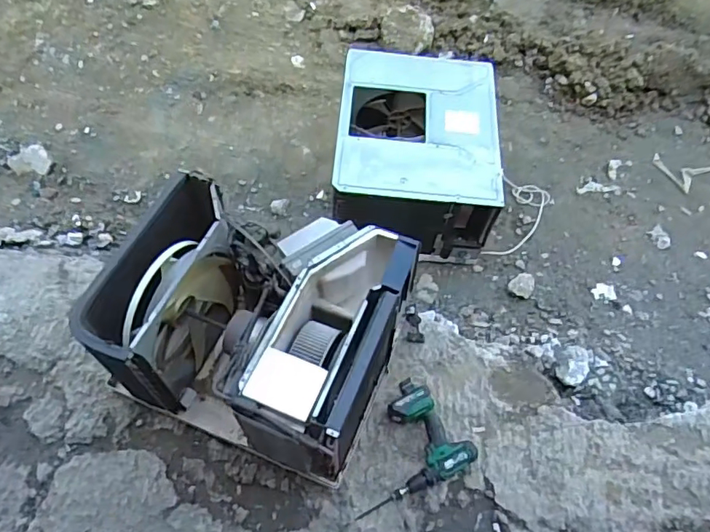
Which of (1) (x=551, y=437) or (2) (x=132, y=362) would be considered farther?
(1) (x=551, y=437)

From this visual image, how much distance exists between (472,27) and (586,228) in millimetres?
1120

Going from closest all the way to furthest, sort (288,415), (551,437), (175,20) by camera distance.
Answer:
(288,415), (551,437), (175,20)

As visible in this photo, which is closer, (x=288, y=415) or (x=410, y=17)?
(x=288, y=415)

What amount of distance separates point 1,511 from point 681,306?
2.09 metres

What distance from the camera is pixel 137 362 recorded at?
1116 millimetres

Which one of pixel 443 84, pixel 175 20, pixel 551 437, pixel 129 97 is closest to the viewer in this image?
pixel 551 437

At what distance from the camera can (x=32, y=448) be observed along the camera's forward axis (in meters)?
1.34

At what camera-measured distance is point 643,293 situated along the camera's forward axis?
1.85 metres

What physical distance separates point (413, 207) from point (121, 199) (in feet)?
3.70

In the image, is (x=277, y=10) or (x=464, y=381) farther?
(x=277, y=10)

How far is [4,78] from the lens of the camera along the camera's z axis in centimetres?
225.0

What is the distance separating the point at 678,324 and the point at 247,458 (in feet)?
4.74

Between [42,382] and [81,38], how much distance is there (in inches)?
65.70

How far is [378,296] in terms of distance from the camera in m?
1.17

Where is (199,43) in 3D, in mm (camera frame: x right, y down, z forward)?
(-702, -1008, 2408)

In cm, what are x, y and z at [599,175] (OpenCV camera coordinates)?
(99.5, -36.7, 216.5)

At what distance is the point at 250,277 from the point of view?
1.32 metres

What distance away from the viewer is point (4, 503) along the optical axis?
1270mm

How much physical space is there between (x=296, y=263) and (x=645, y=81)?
198.1 cm

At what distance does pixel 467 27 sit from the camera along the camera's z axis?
243.7cm

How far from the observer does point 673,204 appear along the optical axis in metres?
2.12

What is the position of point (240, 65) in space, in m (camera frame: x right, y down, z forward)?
(-0.502, -0.880, 2.340)
